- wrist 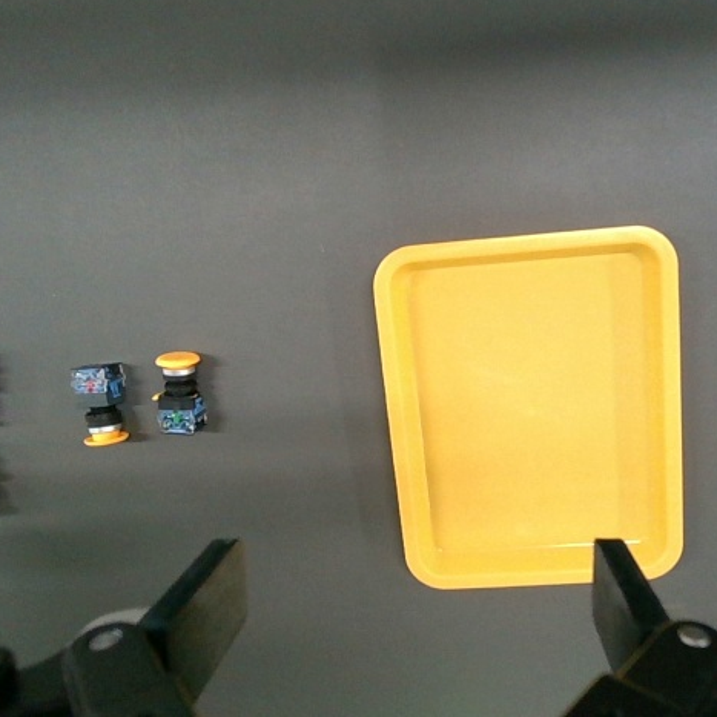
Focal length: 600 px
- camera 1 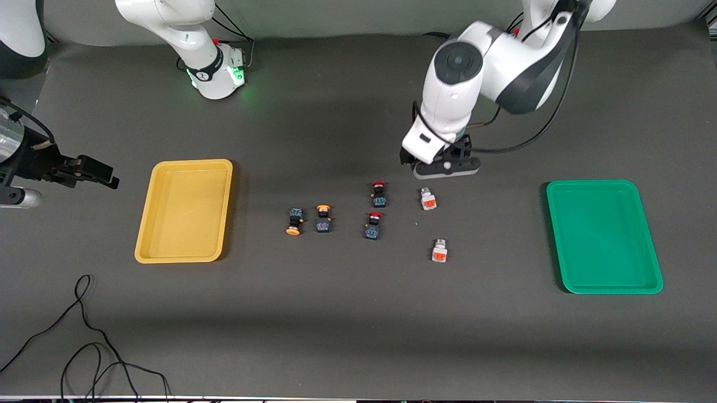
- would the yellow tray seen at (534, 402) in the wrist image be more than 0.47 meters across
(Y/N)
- N
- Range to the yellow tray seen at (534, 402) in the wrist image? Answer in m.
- 0.567 meters
